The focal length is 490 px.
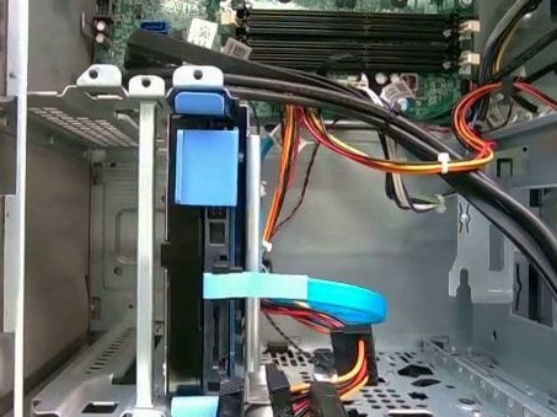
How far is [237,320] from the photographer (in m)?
0.179

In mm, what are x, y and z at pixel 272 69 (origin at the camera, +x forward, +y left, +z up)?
(244, 3, 70)

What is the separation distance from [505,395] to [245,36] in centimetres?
24.1

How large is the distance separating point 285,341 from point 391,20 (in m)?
0.219

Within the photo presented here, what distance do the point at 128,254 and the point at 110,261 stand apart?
0.013 meters

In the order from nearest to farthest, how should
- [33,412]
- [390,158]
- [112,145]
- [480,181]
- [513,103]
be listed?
[33,412] < [480,181] < [390,158] < [112,145] < [513,103]

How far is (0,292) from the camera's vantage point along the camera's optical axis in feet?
0.492

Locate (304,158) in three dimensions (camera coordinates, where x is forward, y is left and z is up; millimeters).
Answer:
(331, -17, 34)

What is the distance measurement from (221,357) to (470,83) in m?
0.241

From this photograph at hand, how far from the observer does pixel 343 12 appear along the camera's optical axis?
31.1cm

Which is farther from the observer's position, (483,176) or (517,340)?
(517,340)

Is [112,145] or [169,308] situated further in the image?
[112,145]

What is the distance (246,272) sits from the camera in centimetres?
16.3

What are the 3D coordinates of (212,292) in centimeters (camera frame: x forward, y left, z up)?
(15.9, 2.2, -2.7)

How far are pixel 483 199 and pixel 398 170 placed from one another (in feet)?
0.140

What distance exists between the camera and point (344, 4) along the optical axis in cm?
31.7

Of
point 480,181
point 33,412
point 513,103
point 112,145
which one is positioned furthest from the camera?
point 513,103

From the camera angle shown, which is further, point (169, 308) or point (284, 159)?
point (284, 159)

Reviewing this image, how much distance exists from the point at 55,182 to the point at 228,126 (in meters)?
0.123

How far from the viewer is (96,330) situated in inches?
12.22

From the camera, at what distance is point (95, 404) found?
0.178 metres

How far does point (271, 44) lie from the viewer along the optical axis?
306 mm

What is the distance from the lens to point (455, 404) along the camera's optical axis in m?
0.235
